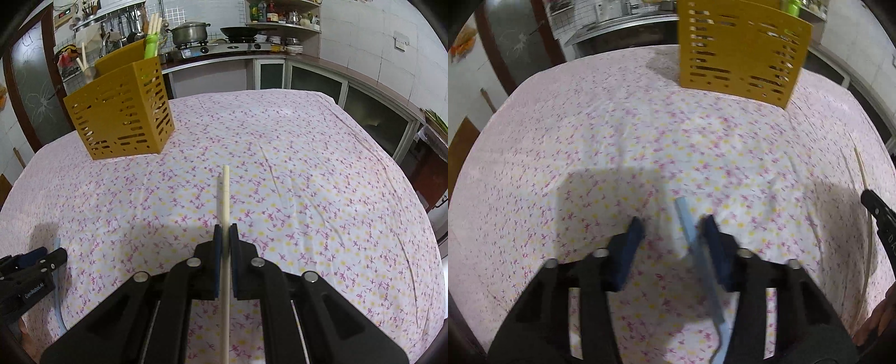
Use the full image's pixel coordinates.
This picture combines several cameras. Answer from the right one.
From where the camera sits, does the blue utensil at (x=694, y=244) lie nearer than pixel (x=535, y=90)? Yep
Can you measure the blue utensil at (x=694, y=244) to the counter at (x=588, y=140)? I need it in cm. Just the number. 14.7
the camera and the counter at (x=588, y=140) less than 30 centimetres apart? Yep
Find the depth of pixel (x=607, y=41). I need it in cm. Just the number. 64.4
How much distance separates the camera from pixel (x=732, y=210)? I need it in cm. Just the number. 12.5
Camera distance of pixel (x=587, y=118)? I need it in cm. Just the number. 18.6
